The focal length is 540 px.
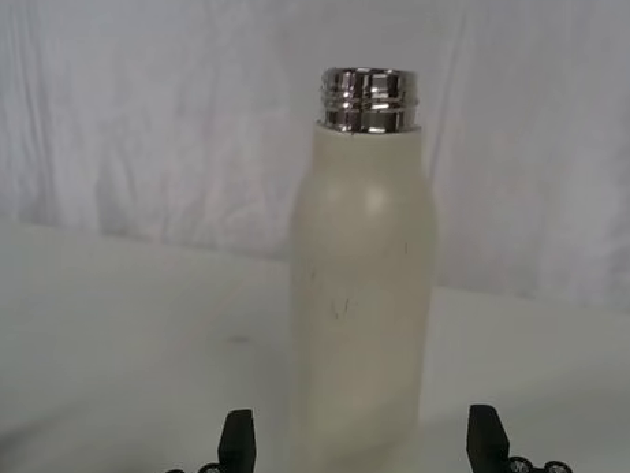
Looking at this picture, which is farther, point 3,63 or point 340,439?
point 3,63

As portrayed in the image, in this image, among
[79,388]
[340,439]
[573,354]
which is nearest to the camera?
[340,439]

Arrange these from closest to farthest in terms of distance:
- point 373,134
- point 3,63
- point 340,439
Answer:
point 373,134, point 340,439, point 3,63

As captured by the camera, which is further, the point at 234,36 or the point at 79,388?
the point at 234,36

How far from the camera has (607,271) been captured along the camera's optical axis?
56.0cm

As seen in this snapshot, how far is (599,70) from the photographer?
0.498 m

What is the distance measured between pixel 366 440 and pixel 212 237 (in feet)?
1.598

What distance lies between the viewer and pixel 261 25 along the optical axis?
0.588m

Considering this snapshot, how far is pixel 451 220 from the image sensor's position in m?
0.591

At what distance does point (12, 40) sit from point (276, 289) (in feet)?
1.571

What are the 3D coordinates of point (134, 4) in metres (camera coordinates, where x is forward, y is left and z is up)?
(0.631, 0.207, 0.266)

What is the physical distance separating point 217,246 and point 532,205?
1.265 feet

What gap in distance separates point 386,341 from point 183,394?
0.219m

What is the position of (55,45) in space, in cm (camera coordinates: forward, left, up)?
(68.4, 32.2, 23.6)

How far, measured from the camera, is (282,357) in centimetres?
43.9

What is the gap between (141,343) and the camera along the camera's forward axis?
1.512 ft

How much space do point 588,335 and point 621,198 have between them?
0.156 m

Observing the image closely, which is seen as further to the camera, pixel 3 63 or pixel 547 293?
pixel 3 63

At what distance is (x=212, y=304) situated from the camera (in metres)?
0.530

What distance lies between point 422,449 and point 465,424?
0.132 feet

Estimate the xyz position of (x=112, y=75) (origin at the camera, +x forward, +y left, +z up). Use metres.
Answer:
(0.671, 0.246, 0.196)

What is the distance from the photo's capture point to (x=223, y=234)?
0.693 meters

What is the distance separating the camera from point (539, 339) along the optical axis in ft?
1.516
